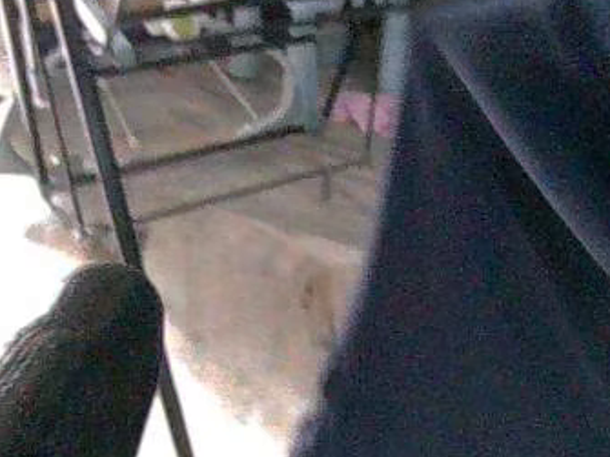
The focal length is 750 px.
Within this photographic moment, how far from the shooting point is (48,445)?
0.069 metres

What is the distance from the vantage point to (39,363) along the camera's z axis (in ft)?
0.235

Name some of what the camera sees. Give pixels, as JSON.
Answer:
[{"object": "navy cloth", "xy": [528, 343]}]

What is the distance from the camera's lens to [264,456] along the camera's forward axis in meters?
0.959

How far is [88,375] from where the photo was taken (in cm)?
7.5

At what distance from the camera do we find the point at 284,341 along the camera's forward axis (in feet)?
3.612

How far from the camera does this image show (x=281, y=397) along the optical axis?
40.38 inches
